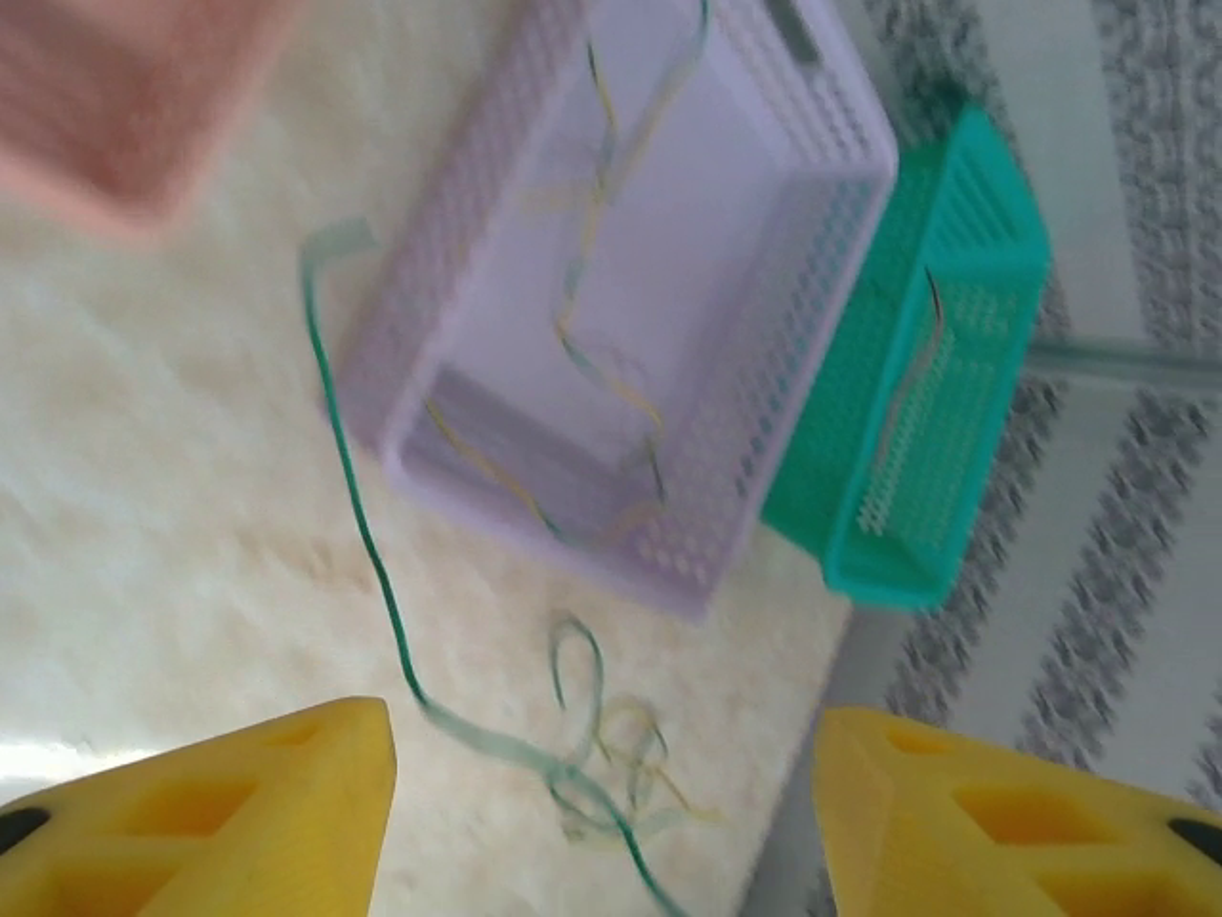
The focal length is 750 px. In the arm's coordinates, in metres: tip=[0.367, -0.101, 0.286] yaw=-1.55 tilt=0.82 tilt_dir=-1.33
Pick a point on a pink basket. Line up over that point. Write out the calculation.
Pink basket: pixel (121, 90)
Where the gripper would land: (74, 406)
Gap right in the image ~ 0.031 m
Gap up in the image ~ 0.109 m
Image right, in the arm's axes = (cos(yaw), sin(yaw)) = (cos(-1.55), sin(-1.55)) = (0.021, -1.000)
Image up, in the arm's axes = (-sin(yaw), cos(yaw)) = (1.000, 0.021)
Move = gap right * image right + gap up * image up = 0.031 * (0.021, -1.000) + 0.109 * (1.000, 0.021) = (0.110, -0.029) m
New position = tip + move = (0.367, -0.101) + (0.110, -0.029) = (0.477, -0.130) m
Distance to move = sqrt(0.110**2 + (-0.029)**2) = 0.114 m
Lined up before moving (within 0.02 m)? 0.114 >= 0.02, so no
